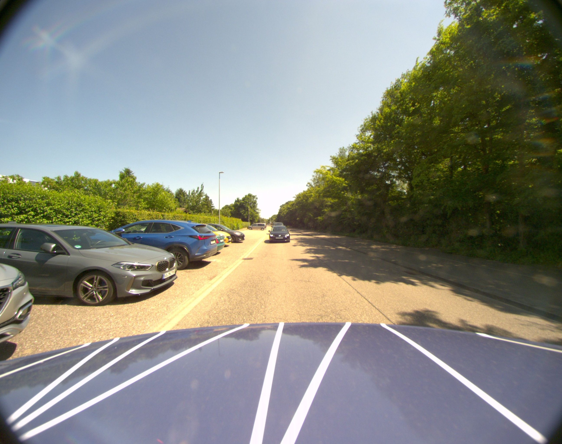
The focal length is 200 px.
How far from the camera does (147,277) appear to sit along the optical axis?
12.9ft

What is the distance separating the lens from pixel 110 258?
3.99 m

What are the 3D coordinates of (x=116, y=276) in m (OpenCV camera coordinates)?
(-3.02, 0.96, 3.60)

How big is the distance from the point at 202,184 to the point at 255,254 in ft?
65.1

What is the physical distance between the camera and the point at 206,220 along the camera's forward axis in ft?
78.3

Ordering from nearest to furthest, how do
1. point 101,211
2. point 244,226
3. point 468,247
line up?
point 101,211 → point 468,247 → point 244,226

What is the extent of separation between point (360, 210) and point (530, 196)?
13.8 metres

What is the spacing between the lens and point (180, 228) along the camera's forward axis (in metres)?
6.76

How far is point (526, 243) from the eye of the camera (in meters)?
8.60

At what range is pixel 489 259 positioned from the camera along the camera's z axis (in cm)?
868

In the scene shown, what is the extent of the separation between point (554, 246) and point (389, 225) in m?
11.3

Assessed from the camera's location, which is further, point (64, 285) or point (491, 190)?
point (491, 190)

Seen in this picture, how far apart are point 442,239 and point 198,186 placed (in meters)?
28.2

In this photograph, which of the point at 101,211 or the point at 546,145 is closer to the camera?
the point at 546,145

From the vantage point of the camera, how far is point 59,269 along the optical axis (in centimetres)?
352

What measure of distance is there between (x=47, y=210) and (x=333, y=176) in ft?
87.2

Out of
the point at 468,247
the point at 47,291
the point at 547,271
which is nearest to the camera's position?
the point at 47,291

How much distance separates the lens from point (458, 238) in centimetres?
1150

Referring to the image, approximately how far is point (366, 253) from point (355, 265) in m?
3.82

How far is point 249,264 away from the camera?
8541mm

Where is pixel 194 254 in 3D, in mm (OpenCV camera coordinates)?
(-2868, 994, 6474)

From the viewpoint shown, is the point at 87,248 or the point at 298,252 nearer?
the point at 87,248

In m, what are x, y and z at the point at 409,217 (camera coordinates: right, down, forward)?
(10.98, -0.56, 16.95)
